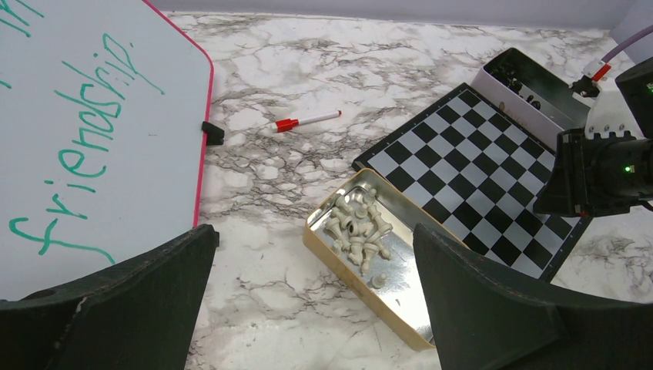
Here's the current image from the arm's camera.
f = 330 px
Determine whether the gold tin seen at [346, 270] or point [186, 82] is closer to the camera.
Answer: The gold tin seen at [346, 270] is nearer.
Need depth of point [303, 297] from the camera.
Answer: Its depth is about 37.4 centimetres.
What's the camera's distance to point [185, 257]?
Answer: Roughly 11.6 centimetres from the viewpoint.
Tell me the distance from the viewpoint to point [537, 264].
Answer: Looks like 41.9 centimetres.
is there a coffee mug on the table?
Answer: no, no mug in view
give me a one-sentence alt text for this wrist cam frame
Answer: A robot's workspace on a marble-patterned surface, with an empty chessboard, containers of game pieces, a marker and a whiteboard with handwriting.
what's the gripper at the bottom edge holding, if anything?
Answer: nothing, jaws are open
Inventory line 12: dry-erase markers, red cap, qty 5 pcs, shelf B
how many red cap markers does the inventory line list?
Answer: The inventory line lists 5 pcs.
